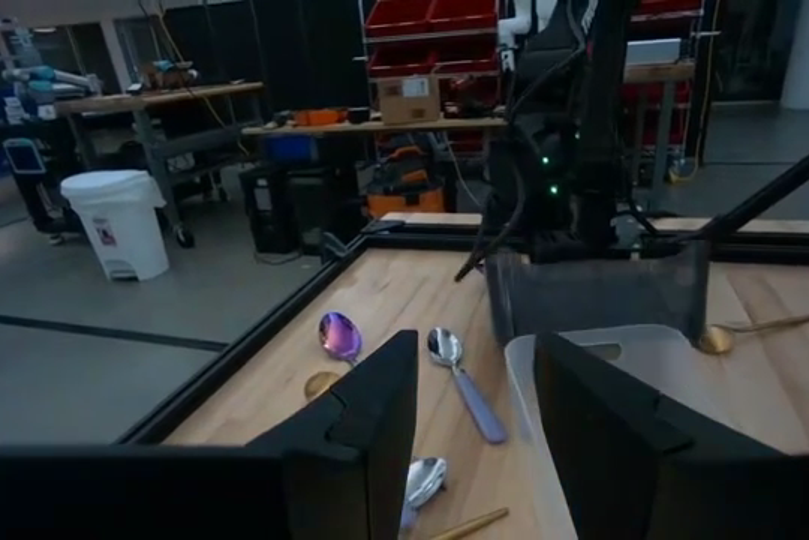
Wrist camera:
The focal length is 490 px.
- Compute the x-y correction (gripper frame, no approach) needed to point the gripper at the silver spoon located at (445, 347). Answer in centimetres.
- The sideways and vertical offset from the gripper's axis to the silver spoon located at (445, 347) is 0.6 cm left and 18.5 cm down.
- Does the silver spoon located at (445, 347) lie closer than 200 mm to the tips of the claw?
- no
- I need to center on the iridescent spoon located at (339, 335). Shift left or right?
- Left for the iridescent spoon located at (339, 335).
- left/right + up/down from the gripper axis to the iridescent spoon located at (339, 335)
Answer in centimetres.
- Move the gripper 11.9 cm left and 18.2 cm down.
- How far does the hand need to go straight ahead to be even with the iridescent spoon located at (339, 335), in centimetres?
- Looks like 36.7 cm.
